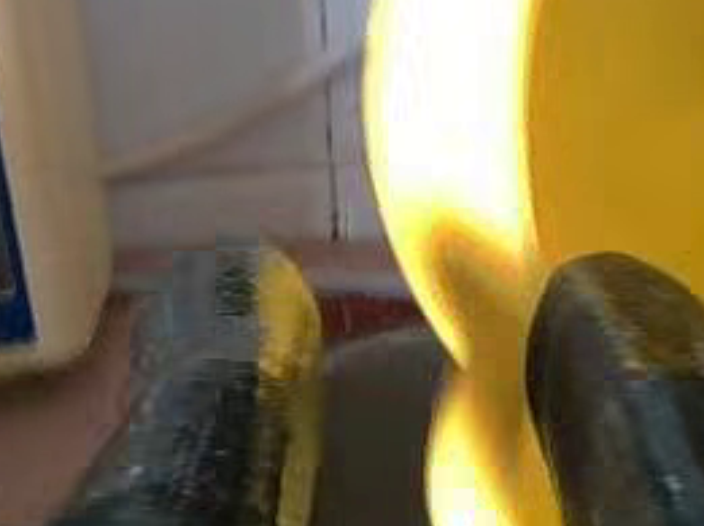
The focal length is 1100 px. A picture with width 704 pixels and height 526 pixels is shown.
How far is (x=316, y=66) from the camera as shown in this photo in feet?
1.663

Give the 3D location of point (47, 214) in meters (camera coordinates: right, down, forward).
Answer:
(-0.103, -0.016, 0.362)

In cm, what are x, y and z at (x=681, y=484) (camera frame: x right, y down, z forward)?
(2.0, 1.4, 6.6)

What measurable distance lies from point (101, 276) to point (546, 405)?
0.350 metres

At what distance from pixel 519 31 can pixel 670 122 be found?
87 millimetres

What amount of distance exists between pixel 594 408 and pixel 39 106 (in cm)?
30.7

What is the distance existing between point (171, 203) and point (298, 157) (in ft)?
0.213

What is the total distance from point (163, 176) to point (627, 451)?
0.463 m

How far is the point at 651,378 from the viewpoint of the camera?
0.075 m

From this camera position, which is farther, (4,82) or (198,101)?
(198,101)

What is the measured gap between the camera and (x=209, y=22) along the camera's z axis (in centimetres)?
49.7

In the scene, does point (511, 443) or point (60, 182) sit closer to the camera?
point (511, 443)

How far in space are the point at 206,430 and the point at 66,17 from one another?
36.2 cm

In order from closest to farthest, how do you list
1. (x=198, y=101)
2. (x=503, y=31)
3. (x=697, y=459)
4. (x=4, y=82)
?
(x=697, y=459) < (x=503, y=31) < (x=4, y=82) < (x=198, y=101)

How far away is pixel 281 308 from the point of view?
0.301 feet

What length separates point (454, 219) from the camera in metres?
0.114

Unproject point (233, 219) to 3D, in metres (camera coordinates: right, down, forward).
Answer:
(-0.059, -0.021, 0.529)

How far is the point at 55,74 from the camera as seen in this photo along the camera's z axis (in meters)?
0.377

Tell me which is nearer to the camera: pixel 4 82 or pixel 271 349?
pixel 271 349

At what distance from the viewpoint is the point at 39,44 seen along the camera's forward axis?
0.354 meters

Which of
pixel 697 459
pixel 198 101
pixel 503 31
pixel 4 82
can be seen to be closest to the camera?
pixel 697 459

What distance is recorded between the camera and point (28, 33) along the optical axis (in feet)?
1.134

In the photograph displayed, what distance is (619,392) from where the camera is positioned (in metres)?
0.076
